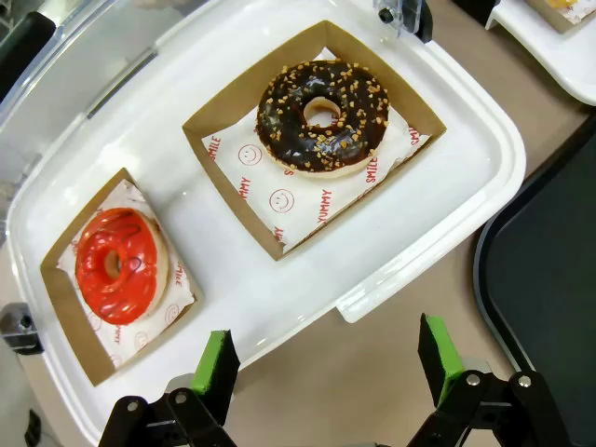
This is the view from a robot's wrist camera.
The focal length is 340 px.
**Find the true width of the crumb-topped chocolate donut at pixel [338, 149].
A) 33.2 cm B) 17.1 cm C) 8.9 cm**
C)

**What's the z-distance of the black tray from the camera?
A) 83.7 cm B) 20.6 cm C) 168.7 cm D) 41.5 cm**
B)

**How far apart are the brown cardboard holder at pixel [238, 98] and the crumb-topped chocolate donut at pixel [338, 149] in real space, point to point?
A) 4.8 cm B) 19.3 cm C) 9.7 cm**
C)

**which is nearer, the crumb-topped chocolate donut at pixel [338, 149] or the brown cardboard holder at pixel [238, 98]
A) the brown cardboard holder B) the crumb-topped chocolate donut**
B)

